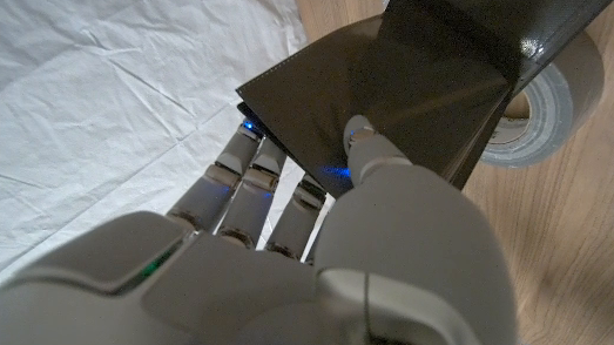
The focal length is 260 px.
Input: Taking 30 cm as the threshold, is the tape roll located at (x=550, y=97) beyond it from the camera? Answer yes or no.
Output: No
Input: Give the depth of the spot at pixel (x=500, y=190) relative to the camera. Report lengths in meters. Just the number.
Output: 0.367
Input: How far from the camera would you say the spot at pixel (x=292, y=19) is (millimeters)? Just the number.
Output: 566
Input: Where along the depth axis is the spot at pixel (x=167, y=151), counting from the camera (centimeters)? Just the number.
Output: 53.7
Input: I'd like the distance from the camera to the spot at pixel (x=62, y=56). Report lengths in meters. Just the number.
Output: 0.412
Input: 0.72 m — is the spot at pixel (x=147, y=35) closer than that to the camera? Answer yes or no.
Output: Yes
